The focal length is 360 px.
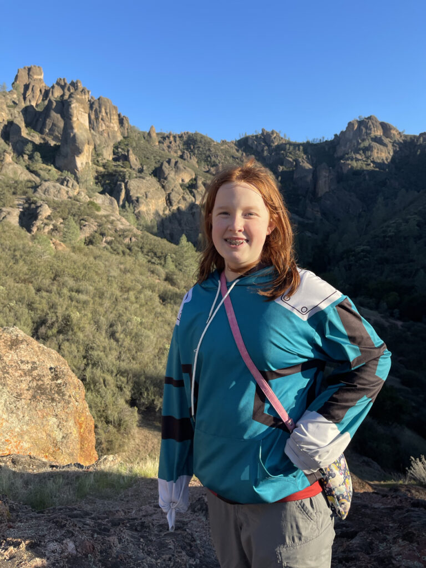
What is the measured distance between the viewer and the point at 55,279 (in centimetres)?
1184

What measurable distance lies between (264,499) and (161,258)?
20.2 m

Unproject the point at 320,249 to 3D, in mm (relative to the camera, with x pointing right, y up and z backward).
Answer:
(14192, 4487, -46750)

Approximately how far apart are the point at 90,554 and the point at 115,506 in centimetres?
125

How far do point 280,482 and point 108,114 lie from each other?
62619 mm

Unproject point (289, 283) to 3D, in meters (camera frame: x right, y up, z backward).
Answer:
(0.26, 0.00, -1.21)

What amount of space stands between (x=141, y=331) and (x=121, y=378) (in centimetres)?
223

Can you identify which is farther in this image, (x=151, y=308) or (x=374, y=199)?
(x=374, y=199)

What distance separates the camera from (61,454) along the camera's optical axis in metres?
4.06

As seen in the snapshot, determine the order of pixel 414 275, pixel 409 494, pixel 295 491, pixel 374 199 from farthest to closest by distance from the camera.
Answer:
pixel 374 199
pixel 414 275
pixel 409 494
pixel 295 491

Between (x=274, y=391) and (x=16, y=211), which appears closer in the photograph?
(x=274, y=391)

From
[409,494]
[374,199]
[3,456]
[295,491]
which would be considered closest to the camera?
[295,491]

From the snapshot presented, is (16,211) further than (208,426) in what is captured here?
Yes

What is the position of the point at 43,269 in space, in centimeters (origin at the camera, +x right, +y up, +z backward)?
(-574, 48, -1203)

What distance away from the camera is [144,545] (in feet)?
7.09

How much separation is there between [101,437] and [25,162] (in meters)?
39.8

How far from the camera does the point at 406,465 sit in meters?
8.03

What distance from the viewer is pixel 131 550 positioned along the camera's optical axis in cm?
206

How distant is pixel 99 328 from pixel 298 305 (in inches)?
335

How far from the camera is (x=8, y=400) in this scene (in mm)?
3877

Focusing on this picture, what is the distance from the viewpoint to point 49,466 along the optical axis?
345 cm

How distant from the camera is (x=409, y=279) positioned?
30500mm

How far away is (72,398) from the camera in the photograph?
4484 mm
